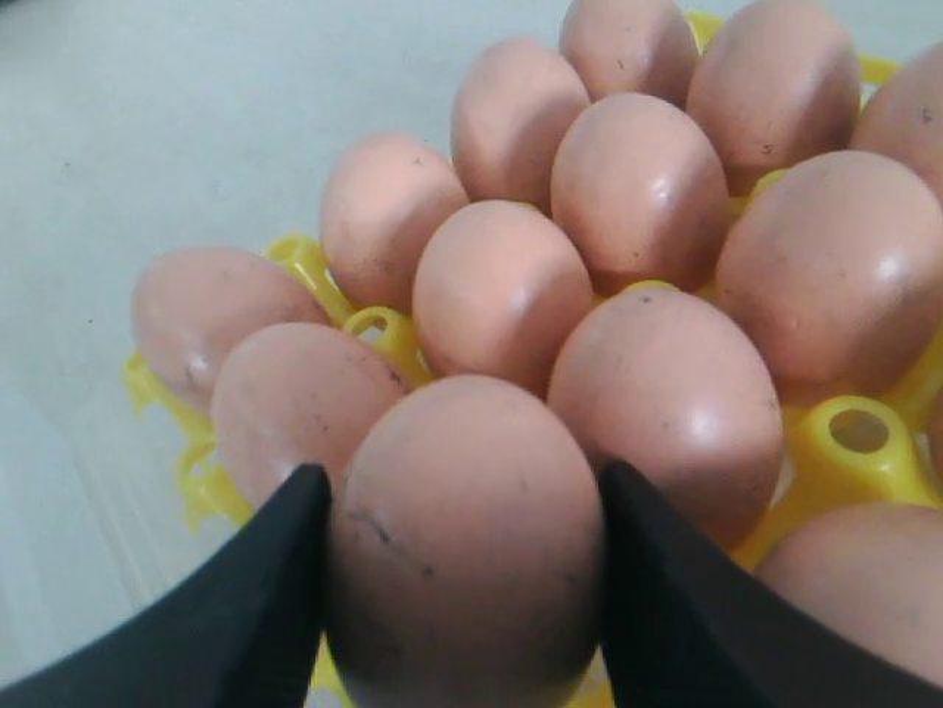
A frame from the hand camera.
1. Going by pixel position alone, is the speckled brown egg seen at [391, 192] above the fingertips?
yes
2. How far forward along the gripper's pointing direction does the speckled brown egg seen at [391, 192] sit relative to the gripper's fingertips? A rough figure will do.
8 cm
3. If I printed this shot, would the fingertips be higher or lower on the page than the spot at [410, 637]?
higher
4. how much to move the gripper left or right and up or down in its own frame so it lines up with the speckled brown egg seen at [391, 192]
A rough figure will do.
left: 2 cm, up: 4 cm
